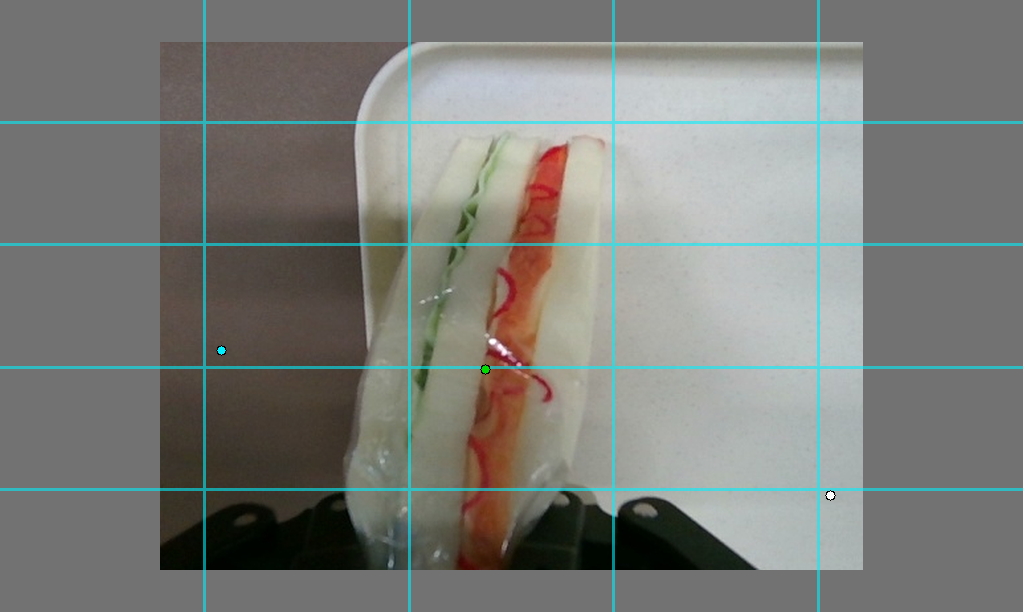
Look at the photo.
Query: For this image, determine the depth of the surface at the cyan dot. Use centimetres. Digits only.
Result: 21.4
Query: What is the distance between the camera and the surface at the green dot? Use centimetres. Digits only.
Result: 11.9
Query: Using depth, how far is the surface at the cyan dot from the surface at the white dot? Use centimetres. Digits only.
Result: 25.0
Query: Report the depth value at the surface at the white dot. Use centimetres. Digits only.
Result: 19.5
